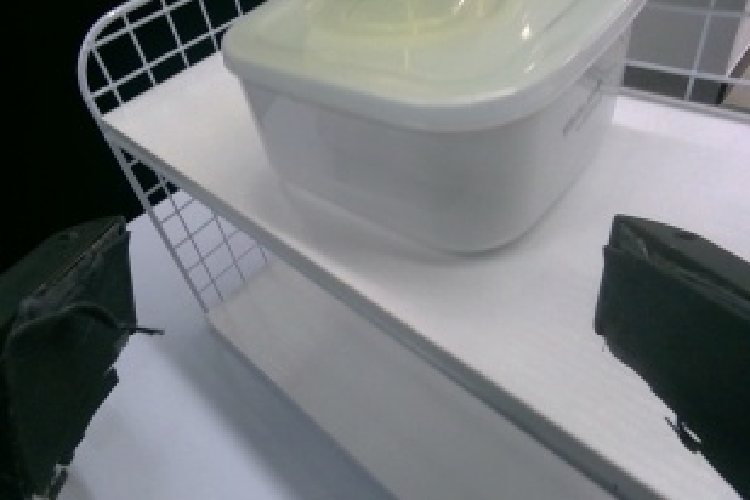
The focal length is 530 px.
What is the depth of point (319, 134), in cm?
17.6
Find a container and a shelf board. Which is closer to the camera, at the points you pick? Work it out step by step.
Container: pixel (433, 115), depth ~ 13.3 cm
Shelf board: pixel (719, 175), depth ~ 17.9 cm
Depths: 13.3 < 17.9
Answer: container
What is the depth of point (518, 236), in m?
0.17
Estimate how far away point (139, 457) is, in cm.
36.7
